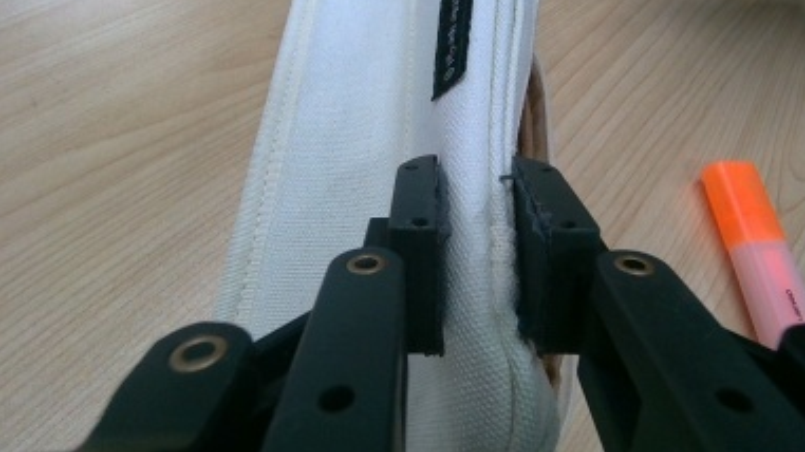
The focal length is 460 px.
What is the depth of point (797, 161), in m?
0.242
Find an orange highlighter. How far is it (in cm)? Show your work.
Position in the image: (776, 298)
Edge pixels: (732, 260), (785, 240)
Apparent span = √((785 − 732)² + (260 − 240)²) = 57 px
True span ≈ 2.3 cm
Distance = focal length × true span / apparent span = 460 × 2.3 / 57 = 18.6 cm
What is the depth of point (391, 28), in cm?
20.3
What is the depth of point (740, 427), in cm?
4.7
